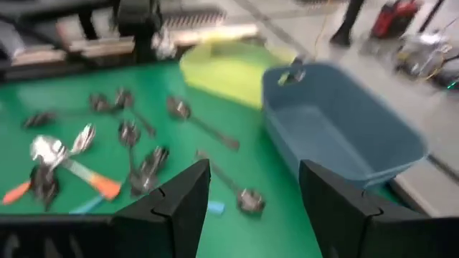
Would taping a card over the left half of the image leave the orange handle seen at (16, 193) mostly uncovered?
no

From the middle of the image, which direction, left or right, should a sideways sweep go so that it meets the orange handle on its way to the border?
left

